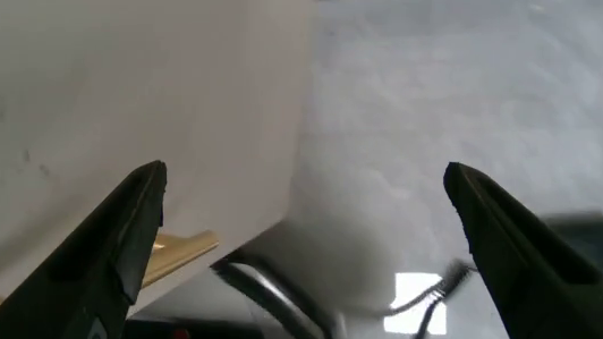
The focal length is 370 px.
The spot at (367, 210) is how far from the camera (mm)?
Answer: 768 millimetres.
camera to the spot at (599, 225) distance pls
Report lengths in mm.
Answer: 698 millimetres.
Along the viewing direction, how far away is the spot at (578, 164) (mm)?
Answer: 727 millimetres.
